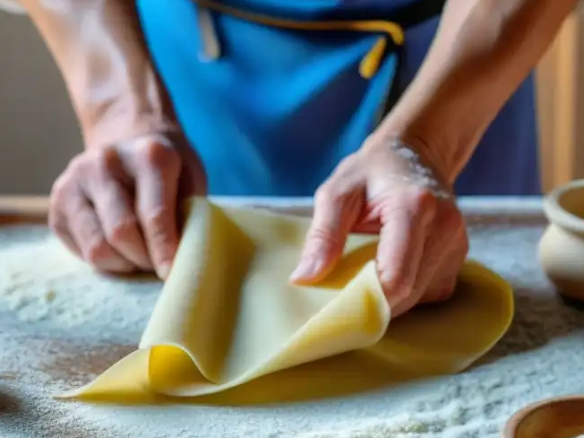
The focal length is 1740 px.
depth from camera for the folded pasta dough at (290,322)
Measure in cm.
108.1 centimetres from the camera.

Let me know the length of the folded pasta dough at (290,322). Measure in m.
I'd guess 0.281 metres.

